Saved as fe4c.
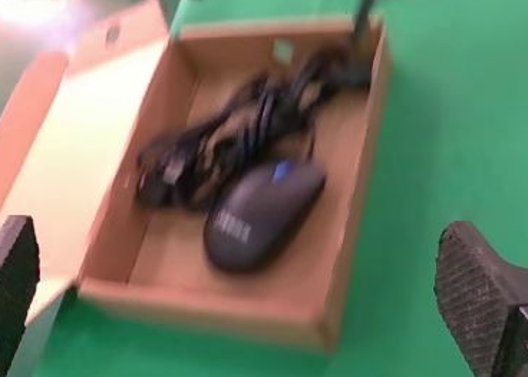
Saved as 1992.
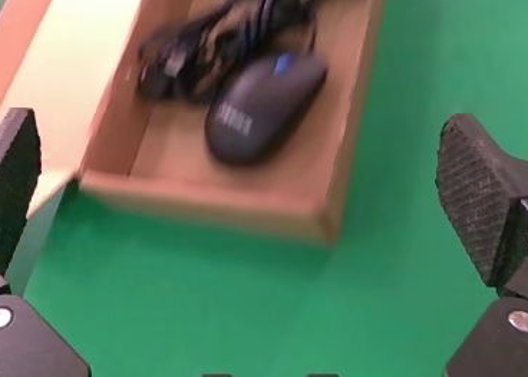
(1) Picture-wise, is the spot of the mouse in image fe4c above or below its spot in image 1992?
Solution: Below.
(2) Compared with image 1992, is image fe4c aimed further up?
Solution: Yes.
